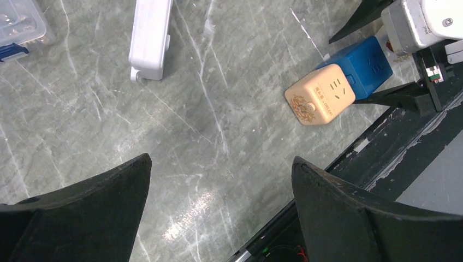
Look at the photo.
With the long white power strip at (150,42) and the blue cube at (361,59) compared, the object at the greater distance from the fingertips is the blue cube.
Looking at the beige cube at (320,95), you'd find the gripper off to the left in this shot.
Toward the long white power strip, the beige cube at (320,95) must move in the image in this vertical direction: up.
